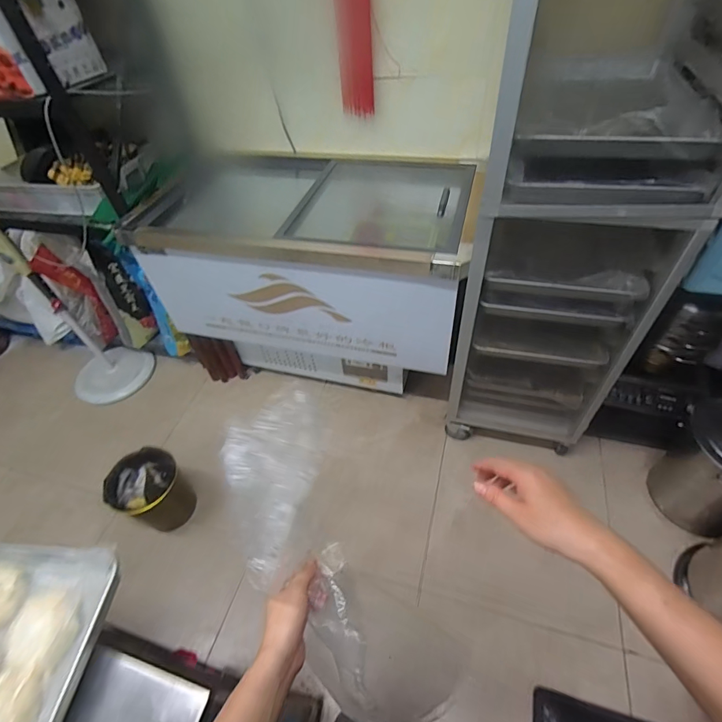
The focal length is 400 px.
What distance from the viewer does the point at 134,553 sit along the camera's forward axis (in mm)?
1468

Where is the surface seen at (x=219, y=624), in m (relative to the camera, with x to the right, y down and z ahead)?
(-0.456, 0.851, 1.284)

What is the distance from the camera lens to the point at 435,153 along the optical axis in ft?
4.873

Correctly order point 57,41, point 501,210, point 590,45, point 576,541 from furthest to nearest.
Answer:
point 57,41, point 590,45, point 501,210, point 576,541

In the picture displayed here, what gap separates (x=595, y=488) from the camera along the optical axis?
146.6 centimetres

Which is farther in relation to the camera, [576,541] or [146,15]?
[146,15]

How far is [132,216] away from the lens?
1.431 metres

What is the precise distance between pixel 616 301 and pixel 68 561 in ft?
4.158

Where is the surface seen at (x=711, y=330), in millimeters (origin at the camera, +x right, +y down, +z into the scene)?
(1115, -98, 1263)

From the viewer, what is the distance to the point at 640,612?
1.044 ft

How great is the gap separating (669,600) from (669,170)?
3.394ft

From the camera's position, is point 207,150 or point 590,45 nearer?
point 590,45

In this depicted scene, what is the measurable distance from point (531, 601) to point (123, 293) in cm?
202.2

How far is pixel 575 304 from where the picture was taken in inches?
43.03

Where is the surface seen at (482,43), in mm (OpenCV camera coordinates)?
(377, -989, 1239)

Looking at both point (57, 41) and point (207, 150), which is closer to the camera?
point (57, 41)

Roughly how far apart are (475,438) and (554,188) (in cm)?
104.7

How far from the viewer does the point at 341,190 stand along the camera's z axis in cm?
161.2

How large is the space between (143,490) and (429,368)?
3.568 ft

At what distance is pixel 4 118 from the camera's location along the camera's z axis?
1.666 metres

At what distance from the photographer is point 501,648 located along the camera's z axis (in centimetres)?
119.0

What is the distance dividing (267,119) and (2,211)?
1155mm

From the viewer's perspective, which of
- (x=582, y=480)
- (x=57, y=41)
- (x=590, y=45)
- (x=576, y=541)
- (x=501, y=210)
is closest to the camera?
(x=576, y=541)
